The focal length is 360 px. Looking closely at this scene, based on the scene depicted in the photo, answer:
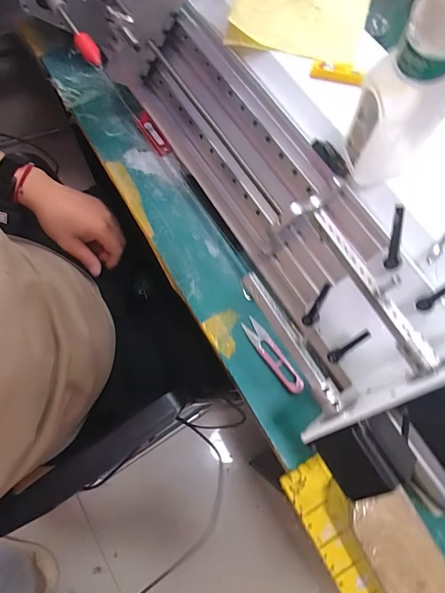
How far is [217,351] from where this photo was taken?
16.80 inches

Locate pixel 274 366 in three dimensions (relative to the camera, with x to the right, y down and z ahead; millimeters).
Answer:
(62, 83, 427)

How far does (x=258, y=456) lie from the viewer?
99.2cm

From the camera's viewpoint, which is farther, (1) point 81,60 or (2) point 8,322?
(1) point 81,60

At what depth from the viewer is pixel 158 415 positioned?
0.505 metres

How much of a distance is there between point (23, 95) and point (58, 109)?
6.23 inches

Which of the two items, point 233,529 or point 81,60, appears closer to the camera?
point 81,60

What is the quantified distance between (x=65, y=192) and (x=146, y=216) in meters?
0.136

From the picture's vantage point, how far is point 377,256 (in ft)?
1.177

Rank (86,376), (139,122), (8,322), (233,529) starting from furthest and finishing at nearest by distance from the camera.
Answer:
(233,529), (139,122), (86,376), (8,322)

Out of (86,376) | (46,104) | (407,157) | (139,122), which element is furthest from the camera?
(46,104)

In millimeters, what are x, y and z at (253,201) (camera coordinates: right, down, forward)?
(36, -110, 419)

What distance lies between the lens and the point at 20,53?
4.605 ft

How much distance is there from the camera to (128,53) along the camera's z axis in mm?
471

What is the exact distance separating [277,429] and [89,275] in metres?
0.368

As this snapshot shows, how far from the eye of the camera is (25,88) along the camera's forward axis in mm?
1505

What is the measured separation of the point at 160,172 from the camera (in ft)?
1.671

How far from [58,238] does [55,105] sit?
132.4 centimetres

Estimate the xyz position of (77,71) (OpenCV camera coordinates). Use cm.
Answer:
(-22.6, -35.0, 56.1)

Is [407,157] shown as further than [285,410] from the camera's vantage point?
No

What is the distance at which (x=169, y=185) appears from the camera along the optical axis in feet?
1.644

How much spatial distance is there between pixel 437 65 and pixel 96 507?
45.75 inches

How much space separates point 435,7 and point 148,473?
3.715ft
